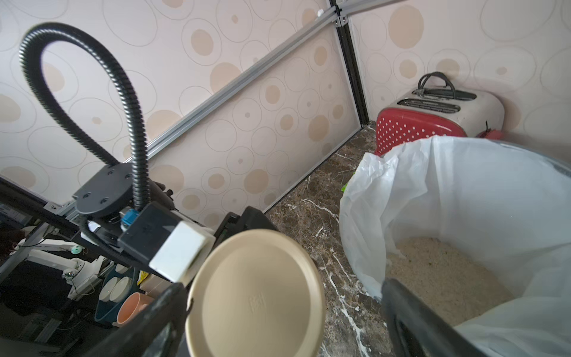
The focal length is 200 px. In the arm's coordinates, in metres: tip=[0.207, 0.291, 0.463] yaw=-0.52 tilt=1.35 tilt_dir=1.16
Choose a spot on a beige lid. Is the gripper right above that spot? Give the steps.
Beige lid: at (256, 295)
Where the gripper would land: (307, 311)
Gap right in the image ≈ -0.026 m
Gap up in the image ≈ 0.007 m
Image right, in the arm's axes = (cos(yaw), sin(yaw)) = (cos(-0.52), sin(-0.52)) = (0.868, -0.497)
Image up, in the arm's axes = (-sin(yaw), cos(yaw)) = (0.497, 0.868)
Move = gap right · image right + gap up · image up = -0.026 · (0.868, -0.497) + 0.007 · (0.497, 0.868) = (-0.019, 0.019) m
Goal = tip + move = (0.207, 0.291) + (-0.019, 0.019) = (0.188, 0.310) m
Length of the move = √((-0.019)² + 0.019²) = 0.027 m
Lined up (within 0.02 m)? 0.027 ≥ 0.02, so no
